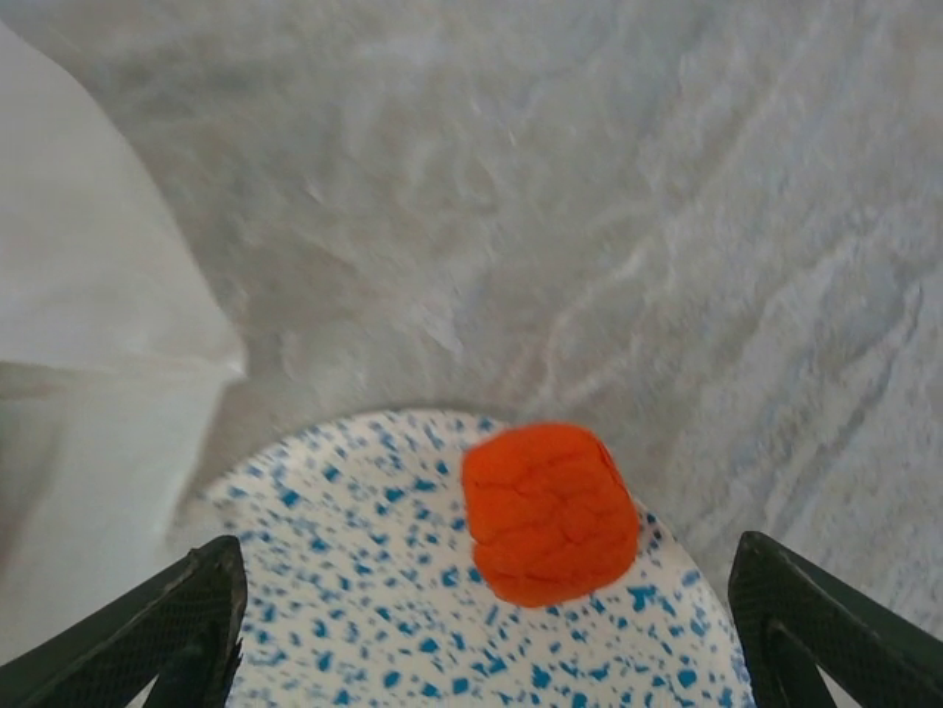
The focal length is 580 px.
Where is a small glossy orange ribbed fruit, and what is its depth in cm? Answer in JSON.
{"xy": [548, 514], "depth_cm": 17.2}
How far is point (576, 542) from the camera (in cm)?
17.1
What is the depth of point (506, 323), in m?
0.266
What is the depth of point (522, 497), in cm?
17.5
